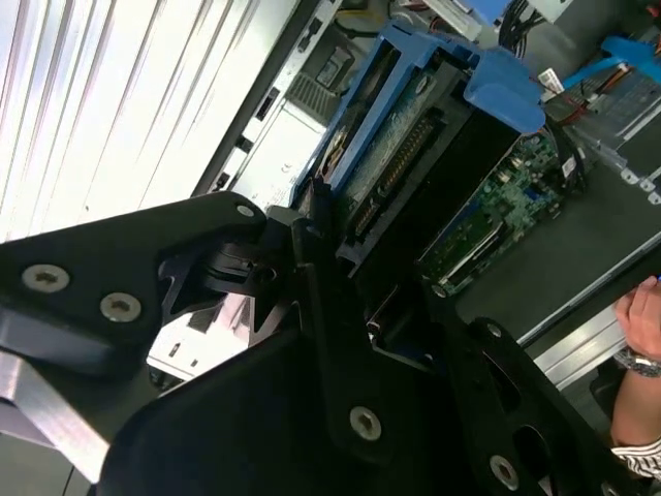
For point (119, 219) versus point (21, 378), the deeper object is point (119, 219).
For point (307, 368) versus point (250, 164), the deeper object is point (250, 164).
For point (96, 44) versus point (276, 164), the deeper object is point (96, 44).
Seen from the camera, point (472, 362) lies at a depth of 9.1 cm.
